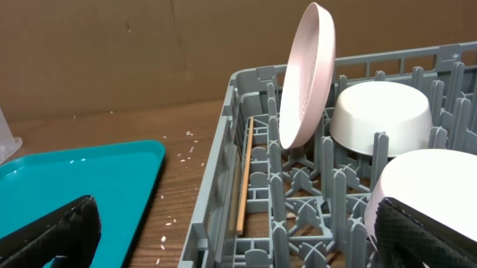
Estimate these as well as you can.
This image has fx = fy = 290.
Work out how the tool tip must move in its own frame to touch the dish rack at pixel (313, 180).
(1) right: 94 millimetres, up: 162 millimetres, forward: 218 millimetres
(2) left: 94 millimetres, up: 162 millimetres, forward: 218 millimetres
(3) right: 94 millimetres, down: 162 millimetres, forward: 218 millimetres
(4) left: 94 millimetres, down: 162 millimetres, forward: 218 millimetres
(3)

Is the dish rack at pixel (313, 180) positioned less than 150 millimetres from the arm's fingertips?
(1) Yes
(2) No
(2)

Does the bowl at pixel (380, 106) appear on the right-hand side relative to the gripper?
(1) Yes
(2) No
(1)

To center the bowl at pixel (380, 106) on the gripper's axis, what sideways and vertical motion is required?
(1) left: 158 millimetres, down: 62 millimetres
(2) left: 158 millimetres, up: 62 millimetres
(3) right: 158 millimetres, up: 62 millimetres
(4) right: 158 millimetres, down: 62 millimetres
(4)

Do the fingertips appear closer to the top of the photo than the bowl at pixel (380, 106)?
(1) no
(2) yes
(1)

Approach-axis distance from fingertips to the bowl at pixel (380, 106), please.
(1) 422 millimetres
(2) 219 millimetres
(2)

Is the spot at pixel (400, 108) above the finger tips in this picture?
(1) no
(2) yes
(2)

